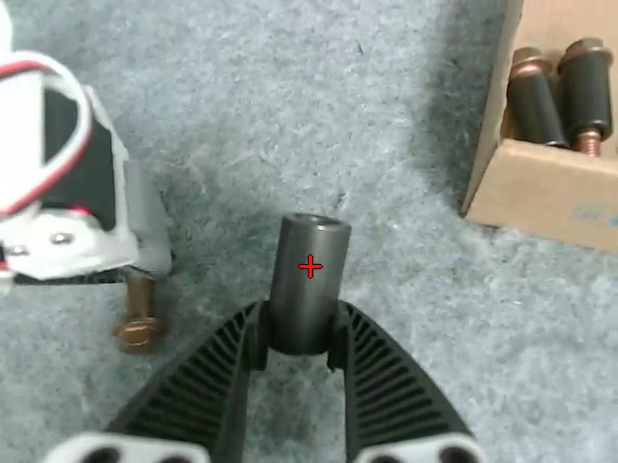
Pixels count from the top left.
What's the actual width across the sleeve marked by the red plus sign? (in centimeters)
2.0 cm.
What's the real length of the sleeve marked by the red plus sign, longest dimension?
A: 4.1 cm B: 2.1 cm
A
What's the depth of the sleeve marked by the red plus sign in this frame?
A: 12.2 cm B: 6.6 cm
A
